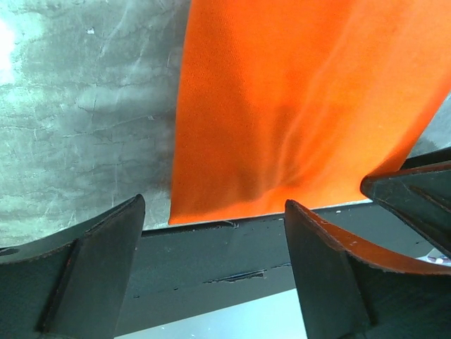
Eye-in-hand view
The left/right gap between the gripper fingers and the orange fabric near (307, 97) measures 4.9 cm right.
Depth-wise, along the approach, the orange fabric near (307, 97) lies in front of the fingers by 4.2 cm.
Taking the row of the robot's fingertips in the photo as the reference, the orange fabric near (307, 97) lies above it.
